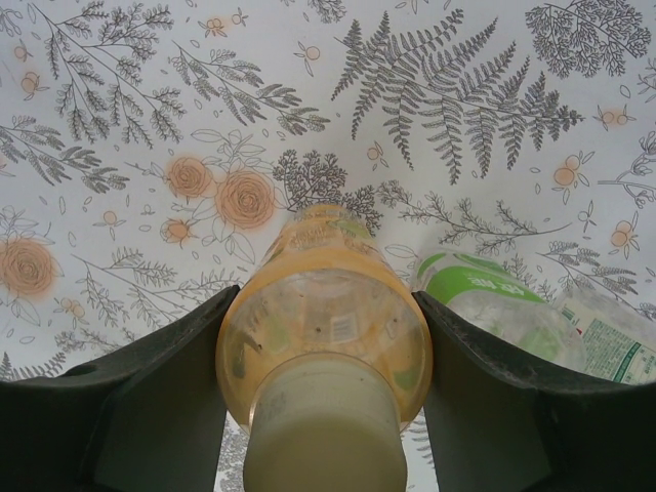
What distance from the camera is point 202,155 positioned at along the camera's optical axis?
0.27 metres

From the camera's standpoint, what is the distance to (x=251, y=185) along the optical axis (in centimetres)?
27.3

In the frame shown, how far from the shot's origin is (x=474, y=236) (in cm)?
27.3

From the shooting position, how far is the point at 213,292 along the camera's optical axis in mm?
290

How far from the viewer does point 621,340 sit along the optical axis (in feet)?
0.69

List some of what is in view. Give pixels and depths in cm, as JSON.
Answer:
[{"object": "orange-labelled bottle", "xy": [323, 328], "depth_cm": 10.8}, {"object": "green label", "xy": [461, 281], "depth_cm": 19.7}, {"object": "pale yellow-green bottle cap", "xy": [326, 437], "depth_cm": 8.2}]

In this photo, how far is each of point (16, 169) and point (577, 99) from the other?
14.86 inches

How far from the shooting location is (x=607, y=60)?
0.809ft

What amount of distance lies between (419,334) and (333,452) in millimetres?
46

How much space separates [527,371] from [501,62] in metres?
0.23

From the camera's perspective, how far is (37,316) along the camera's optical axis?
300 millimetres

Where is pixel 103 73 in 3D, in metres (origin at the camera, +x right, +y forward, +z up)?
(-0.149, 0.262, 0.112)

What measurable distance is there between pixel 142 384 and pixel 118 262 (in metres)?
0.25

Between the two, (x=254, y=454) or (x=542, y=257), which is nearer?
(x=254, y=454)

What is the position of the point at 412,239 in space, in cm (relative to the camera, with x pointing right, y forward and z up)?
(5.6, 27.5, 0.3)

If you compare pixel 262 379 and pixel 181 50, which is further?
pixel 181 50

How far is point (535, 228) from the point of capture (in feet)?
0.88

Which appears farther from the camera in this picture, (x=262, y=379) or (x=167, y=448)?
(x=262, y=379)
